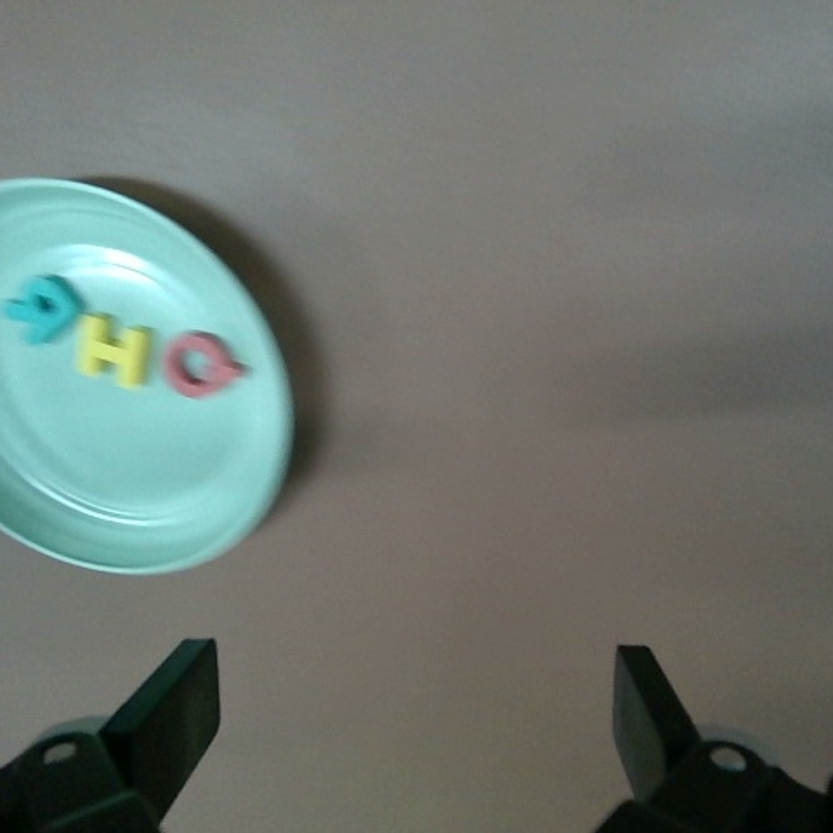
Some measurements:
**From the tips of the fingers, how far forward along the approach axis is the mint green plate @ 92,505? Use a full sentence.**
Moving straight along its axis, the tool tip reaches the level of the mint green plate @ 92,505 after 0.202 m.

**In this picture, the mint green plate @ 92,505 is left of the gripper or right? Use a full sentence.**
Measured against the claw, the mint green plate @ 92,505 lies left.

